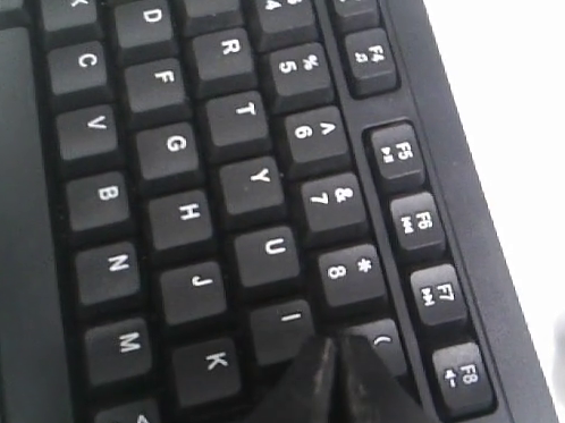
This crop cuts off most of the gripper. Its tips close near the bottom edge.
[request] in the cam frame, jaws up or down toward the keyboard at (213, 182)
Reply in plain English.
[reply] The gripper should go up.
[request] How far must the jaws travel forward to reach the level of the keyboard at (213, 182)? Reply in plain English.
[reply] That'd be 3.8 centimeters.
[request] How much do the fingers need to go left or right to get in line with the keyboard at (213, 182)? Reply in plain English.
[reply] Something like 3.1 centimeters to the left.
